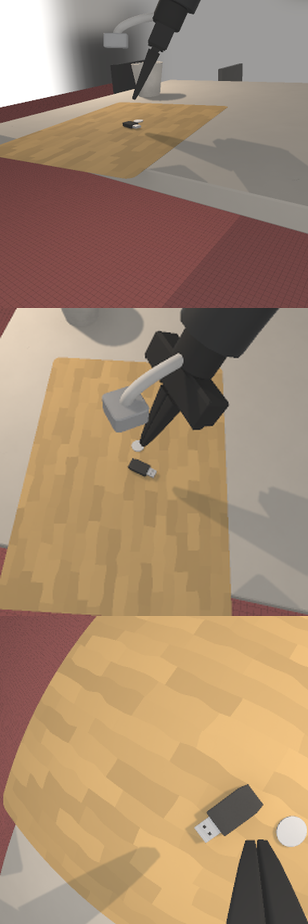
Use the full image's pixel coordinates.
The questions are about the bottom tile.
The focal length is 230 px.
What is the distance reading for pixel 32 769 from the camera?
0.666ft

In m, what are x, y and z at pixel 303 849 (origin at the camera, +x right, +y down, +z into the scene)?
(0.089, 0.051, 0.114)

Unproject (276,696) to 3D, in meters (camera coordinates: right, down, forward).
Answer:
(0.077, -0.049, 0.128)

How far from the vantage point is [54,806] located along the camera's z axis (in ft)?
0.616

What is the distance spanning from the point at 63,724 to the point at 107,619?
108 mm

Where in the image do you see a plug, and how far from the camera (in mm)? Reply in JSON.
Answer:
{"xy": [230, 814], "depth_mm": 126}

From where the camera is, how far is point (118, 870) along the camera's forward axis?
0.525 feet

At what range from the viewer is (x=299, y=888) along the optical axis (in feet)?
0.366

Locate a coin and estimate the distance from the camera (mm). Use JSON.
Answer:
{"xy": [291, 831], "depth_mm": 116}

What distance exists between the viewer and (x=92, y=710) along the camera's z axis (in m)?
0.180

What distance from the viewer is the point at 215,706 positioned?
14.3cm

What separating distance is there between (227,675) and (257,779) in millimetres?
74

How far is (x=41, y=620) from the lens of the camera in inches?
55.57

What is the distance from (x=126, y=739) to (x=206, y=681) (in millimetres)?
70

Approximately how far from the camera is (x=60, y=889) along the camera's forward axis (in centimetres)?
18.4
